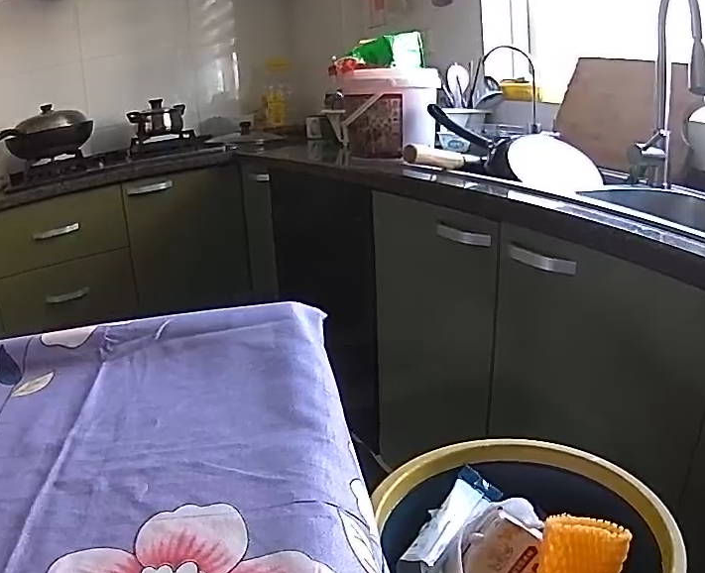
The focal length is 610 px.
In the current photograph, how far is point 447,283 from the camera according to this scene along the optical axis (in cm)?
107.1

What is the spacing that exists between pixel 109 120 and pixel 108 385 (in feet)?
6.644

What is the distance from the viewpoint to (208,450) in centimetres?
40.4

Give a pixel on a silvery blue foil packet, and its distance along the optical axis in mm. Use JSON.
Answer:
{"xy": [437, 524], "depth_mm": 396}

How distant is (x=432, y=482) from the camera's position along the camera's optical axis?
0.457 m

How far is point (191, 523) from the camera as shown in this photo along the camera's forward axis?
327 mm

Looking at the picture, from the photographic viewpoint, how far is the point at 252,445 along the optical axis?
408mm

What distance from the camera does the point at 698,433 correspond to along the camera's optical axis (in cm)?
62.1

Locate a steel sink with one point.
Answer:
(700, 222)

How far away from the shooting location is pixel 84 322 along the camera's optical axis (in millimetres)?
1874

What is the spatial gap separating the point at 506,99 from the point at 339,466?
1432 millimetres

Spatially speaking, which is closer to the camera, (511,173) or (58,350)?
(58,350)

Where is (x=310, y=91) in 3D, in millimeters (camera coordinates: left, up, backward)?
(155, 808, -2418)

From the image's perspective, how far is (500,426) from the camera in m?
0.991

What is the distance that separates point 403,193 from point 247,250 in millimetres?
1042

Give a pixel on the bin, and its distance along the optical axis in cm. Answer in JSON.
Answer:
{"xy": [660, 539], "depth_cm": 36.7}

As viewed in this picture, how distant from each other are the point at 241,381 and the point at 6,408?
221mm

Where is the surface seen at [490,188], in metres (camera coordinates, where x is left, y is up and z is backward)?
(-0.218, 0.162, -0.956)

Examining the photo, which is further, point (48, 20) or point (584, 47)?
point (48, 20)

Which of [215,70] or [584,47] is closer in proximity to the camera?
[584,47]
